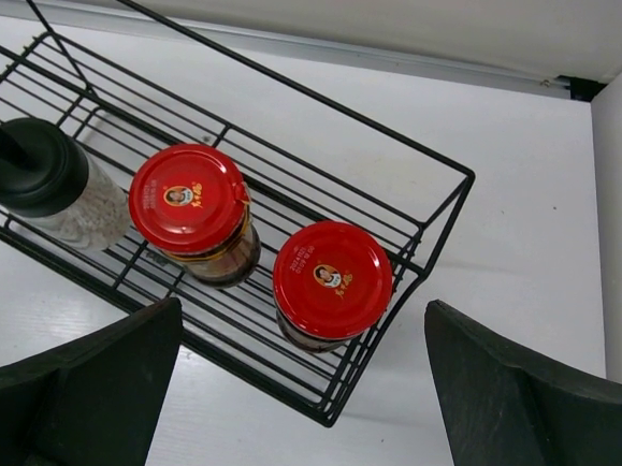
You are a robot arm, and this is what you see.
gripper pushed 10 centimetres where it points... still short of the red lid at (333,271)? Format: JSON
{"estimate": false}
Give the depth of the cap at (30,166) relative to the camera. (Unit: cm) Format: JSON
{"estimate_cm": 26.0}
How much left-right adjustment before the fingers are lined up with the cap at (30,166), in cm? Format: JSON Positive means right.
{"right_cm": -17.4}
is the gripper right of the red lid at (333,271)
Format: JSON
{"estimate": false}
